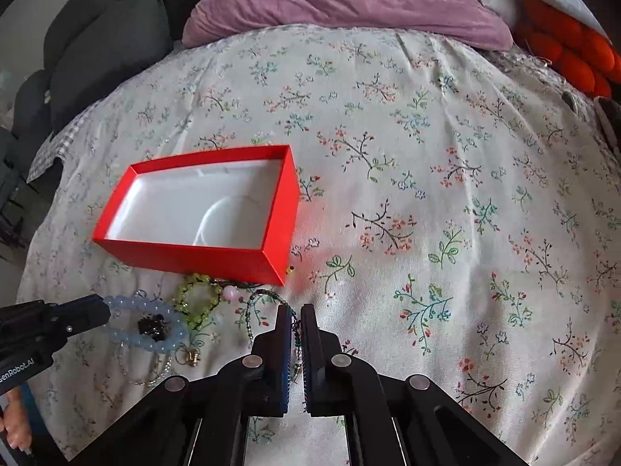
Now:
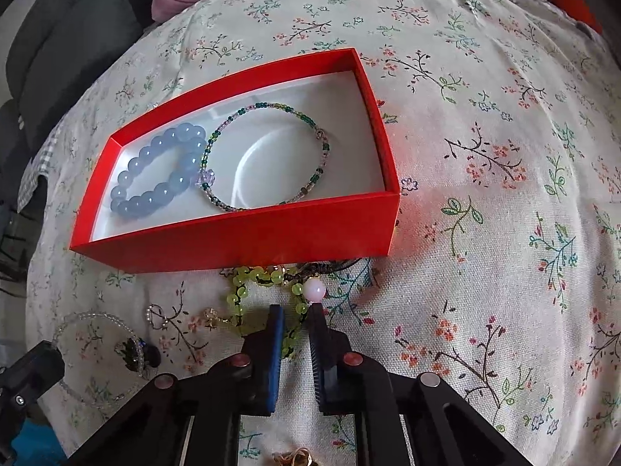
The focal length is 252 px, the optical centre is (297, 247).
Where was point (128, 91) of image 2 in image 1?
[148, 115]
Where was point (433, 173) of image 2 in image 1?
[332, 236]
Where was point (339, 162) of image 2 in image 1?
[257, 225]
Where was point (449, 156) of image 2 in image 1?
[350, 225]
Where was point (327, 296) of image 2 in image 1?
[241, 301]
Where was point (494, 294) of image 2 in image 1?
[352, 325]
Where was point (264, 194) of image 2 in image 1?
[214, 236]
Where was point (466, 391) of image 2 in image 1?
hidden
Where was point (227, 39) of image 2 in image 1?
[230, 95]
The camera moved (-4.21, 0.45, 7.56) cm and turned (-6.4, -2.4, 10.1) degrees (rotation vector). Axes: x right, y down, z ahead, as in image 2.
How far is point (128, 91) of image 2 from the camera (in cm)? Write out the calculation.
In image 1: (148, 115)
Lens distortion: too large to triangulate
Estimated depth ≈ 25.1 cm
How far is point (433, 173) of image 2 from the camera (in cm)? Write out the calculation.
In image 1: (332, 236)
Lens distortion: too large to triangulate
Estimated depth ≈ 11.9 cm
